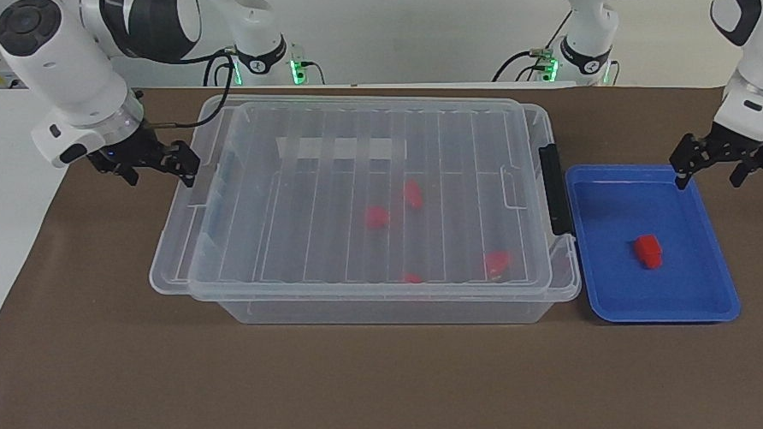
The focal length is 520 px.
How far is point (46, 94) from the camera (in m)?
0.59
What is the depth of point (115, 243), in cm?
99.1
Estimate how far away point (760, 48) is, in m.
0.64
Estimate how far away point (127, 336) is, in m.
0.89
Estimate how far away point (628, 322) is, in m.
0.91
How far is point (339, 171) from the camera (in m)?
0.88
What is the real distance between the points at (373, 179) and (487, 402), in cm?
40.4
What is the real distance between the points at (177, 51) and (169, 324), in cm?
49.3
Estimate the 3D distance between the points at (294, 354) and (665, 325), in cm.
63.7
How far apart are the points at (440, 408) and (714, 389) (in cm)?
44.9
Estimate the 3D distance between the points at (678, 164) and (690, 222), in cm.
29.7
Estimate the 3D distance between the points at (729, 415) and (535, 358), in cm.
30.8
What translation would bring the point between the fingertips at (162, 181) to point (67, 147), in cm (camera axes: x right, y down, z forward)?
-1.4, -3.8, -20.7
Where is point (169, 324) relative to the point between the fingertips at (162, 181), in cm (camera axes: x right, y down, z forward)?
-1.3, 24.6, 4.9
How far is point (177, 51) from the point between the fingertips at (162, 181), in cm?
28.2
